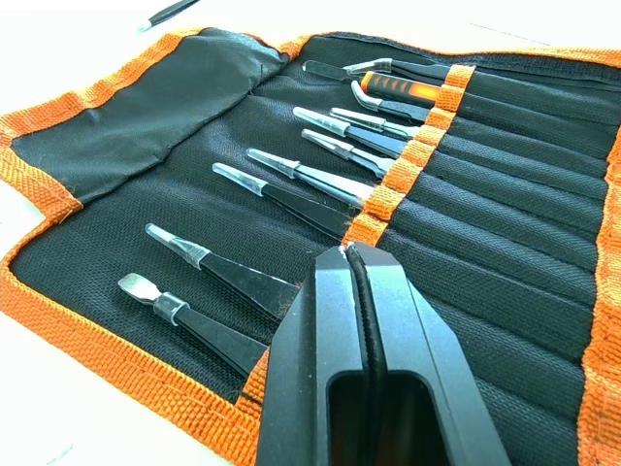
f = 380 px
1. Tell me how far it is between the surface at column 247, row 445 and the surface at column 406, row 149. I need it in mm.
Best guess: 115 millimeters.
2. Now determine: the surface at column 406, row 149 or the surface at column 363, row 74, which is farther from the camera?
The surface at column 363, row 74 is deeper.
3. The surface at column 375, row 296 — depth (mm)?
Estimated at 70 millimeters.
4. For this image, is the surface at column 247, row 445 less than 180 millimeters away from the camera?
Yep
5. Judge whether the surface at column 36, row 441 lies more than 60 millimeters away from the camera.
Yep
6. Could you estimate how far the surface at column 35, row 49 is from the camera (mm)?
It's about 251 millimeters away.
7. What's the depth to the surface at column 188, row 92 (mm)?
The depth is 182 millimeters.
